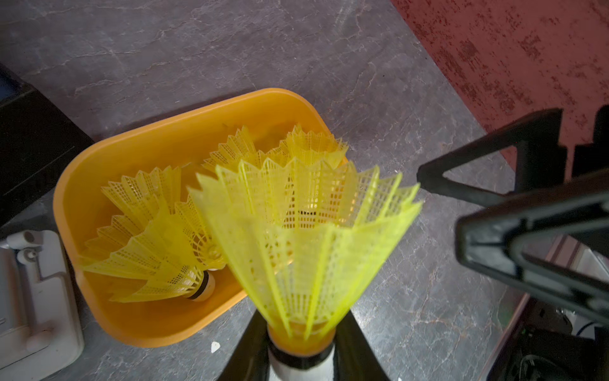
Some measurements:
[INFO] viewer distance to the surface at [493, 17]: 42.7 cm
[INFO] the surface at [538, 283] or the surface at [538, 175] in front: the surface at [538, 283]
[INFO] the surface at [218, 159] camera depth: 21.7 cm
[INFO] the surface at [131, 36] observed depth: 28.4 cm
